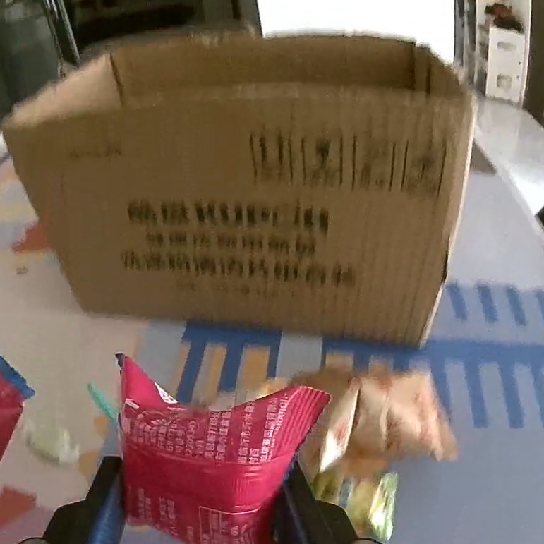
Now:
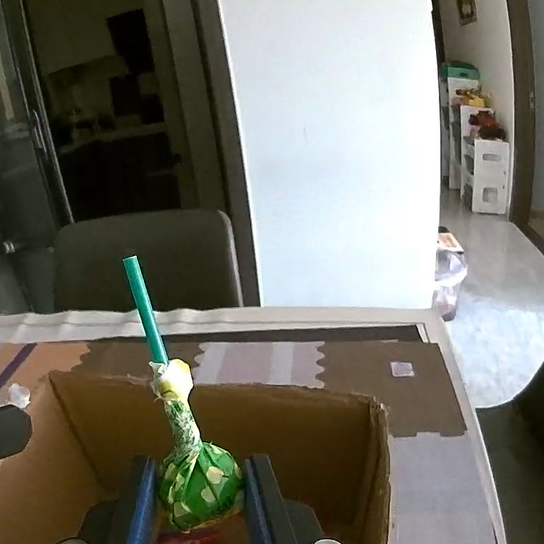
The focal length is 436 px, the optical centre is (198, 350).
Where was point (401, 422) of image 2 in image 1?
hidden
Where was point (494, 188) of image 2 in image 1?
[509, 75]
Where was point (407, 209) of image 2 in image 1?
hidden
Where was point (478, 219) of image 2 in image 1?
[491, 103]
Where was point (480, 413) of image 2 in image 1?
hidden
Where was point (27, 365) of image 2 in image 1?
hidden
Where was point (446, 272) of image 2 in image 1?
hidden
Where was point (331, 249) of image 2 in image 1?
hidden
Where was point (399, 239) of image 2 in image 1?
hidden
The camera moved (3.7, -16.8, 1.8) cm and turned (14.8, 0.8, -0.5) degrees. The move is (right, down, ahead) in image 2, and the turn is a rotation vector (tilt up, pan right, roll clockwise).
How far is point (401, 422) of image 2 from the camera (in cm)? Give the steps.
Same point in image 1: hidden, so can't triangulate
Depth ~ 40.5 cm
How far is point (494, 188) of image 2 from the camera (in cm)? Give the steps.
Same point in image 1: (509, 75)
Lens distortion: too large to triangulate
Depth ~ 260.2 cm
